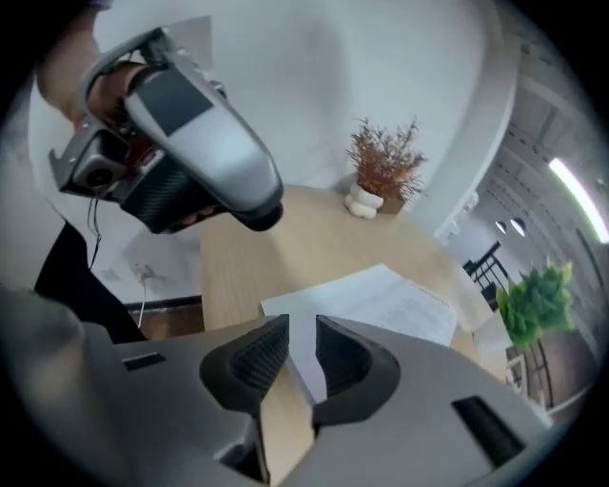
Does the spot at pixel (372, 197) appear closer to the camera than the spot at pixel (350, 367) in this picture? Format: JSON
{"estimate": false}
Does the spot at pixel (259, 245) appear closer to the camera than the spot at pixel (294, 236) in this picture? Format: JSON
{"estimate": true}
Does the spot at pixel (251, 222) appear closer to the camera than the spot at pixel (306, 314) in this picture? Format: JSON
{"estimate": true}
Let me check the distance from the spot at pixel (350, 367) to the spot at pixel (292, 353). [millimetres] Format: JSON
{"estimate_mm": 75}
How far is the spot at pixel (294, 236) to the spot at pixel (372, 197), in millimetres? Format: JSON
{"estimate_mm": 262}
